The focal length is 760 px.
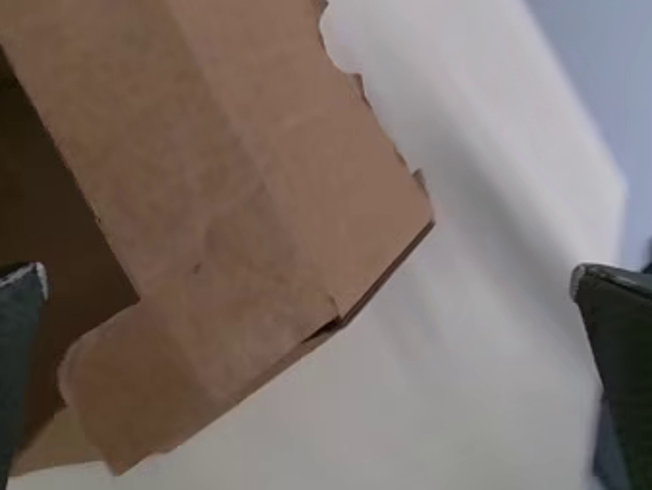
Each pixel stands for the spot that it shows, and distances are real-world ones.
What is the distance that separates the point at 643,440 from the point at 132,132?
77mm

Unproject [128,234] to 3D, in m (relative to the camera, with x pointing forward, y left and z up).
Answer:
(0.107, 0.028, 0.002)

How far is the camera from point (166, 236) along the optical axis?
11.0cm

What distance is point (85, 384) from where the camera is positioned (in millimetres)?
103

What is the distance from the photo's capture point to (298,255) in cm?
12.4

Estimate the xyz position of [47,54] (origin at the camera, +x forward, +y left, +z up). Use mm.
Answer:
(107, 41, 28)

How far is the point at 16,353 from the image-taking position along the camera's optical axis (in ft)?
0.280

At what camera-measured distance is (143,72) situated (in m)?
0.114

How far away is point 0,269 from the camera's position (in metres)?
0.089

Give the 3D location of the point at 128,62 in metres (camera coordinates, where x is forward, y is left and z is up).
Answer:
(0.113, 0.030, 0.028)

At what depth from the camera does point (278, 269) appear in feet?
0.395

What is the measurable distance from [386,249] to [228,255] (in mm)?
49

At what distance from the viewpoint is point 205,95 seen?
0.120m

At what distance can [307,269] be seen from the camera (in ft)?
0.408
